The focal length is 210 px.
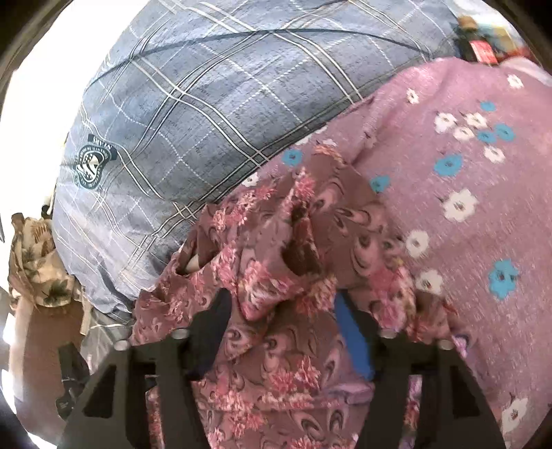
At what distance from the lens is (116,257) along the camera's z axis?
388 millimetres

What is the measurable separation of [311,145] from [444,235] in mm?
163

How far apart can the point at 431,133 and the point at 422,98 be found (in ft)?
0.183

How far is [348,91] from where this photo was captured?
0.210 metres

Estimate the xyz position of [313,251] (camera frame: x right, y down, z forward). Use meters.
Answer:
(0.024, 0.011, 0.145)

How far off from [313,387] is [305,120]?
272 millimetres

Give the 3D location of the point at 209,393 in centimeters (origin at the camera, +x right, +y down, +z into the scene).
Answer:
(-6.7, 15.5, 15.6)

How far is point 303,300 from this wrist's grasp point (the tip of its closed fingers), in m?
0.024

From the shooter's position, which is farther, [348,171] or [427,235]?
[348,171]

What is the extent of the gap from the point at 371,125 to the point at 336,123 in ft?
0.140

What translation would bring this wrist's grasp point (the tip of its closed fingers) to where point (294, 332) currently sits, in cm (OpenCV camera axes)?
(1.0, 3.1, 0.7)

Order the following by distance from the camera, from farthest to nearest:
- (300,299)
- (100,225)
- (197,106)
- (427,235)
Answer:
(100,225) > (197,106) > (300,299) > (427,235)

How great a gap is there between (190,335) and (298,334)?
8.0cm

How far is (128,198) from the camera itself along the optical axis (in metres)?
0.306

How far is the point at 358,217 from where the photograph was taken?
0.138 metres

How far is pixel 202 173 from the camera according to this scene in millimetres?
283

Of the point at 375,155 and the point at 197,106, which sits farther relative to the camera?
the point at 197,106

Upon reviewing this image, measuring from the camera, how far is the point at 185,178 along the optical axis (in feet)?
0.941

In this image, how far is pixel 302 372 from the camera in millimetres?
115

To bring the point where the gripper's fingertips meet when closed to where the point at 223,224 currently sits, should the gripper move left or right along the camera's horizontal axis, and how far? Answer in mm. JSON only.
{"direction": "left", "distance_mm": 68}

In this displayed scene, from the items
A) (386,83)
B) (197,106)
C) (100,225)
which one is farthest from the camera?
(100,225)

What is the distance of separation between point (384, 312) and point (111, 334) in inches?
27.37

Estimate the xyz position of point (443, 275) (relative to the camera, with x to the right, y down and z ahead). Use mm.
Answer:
(89, 22, 89)

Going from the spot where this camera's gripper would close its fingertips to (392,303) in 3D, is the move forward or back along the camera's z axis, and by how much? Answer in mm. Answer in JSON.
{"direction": "back", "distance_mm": 31}

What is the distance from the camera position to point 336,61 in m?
0.189

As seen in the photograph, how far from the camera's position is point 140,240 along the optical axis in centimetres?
35.4

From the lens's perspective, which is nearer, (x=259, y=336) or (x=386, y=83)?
(x=259, y=336)
